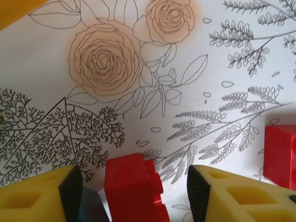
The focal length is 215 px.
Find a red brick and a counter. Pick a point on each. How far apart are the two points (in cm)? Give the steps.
Red brick: at (133, 184), depth ≈ 8.7 cm
Counter: at (239, 74), depth ≈ 12.0 cm
Gap across the image ≈ 7.7 cm
Depth gap = 12.0 - 8.7 = 3.3 cm
Straight-line distance = √(gap across the image² + depth gap²) = √(7.7² + 3.3²) = 8.4 cm
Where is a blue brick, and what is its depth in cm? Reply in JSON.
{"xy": [91, 207], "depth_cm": 10.3}
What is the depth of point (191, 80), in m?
0.12
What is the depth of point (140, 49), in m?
0.12
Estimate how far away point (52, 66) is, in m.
0.11
